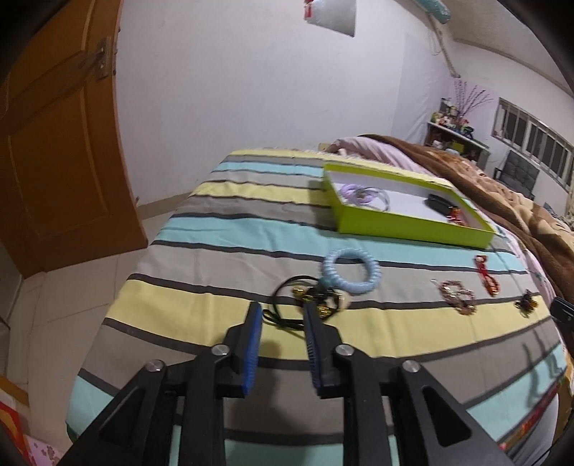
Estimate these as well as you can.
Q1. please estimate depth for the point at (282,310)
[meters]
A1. Depth: 0.161 meters.

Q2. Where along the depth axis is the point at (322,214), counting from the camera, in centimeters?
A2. Roughly 27.1 centimeters.

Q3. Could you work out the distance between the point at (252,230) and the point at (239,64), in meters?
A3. Estimated: 1.193 meters.

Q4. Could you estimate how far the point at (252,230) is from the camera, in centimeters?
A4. 23.1 centimeters from the camera.

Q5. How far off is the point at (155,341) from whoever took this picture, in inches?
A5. About 5.1 inches from the camera.

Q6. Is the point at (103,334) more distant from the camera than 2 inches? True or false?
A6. true

